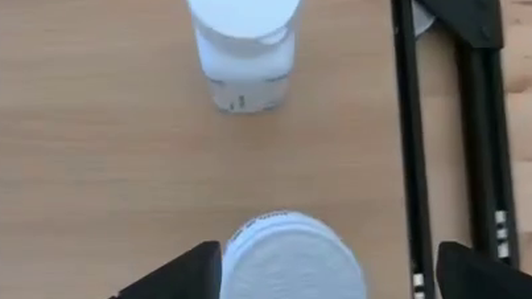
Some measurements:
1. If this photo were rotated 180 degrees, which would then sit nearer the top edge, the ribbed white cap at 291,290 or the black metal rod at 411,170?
the ribbed white cap
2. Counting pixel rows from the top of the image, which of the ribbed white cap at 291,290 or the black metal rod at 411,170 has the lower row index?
the black metal rod
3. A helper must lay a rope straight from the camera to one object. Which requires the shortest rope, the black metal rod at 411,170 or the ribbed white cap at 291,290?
the ribbed white cap
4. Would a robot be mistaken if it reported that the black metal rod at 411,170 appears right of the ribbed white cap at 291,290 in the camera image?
no
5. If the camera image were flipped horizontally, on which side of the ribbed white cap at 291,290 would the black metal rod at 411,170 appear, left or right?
left
